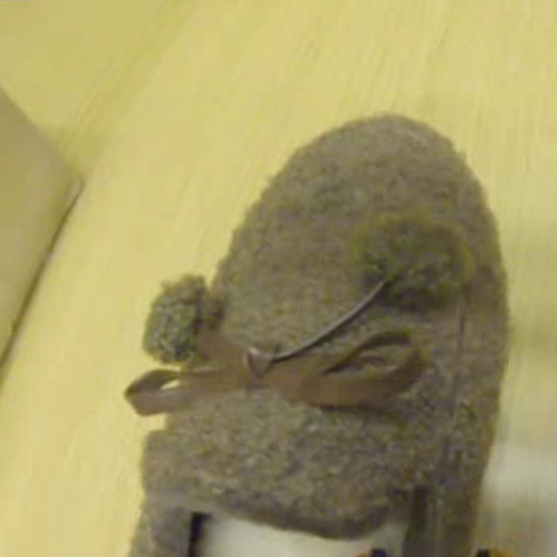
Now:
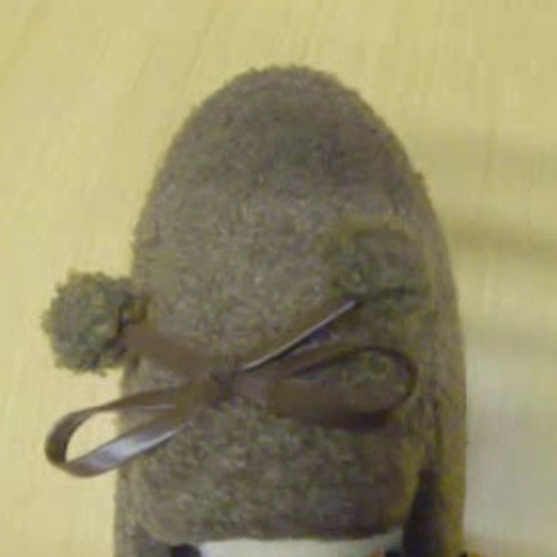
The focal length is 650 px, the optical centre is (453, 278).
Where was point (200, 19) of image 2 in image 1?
out of view
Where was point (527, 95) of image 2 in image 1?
out of view
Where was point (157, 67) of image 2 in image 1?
out of view
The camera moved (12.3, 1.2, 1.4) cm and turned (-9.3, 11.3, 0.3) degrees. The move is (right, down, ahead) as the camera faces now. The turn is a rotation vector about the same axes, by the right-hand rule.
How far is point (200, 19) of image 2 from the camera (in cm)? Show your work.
Match in image 1: out of view, so can't triangulate
Depth ≈ 22.7 cm
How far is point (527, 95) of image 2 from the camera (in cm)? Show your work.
Match in image 1: out of view, so can't triangulate
Depth ≈ 24.2 cm
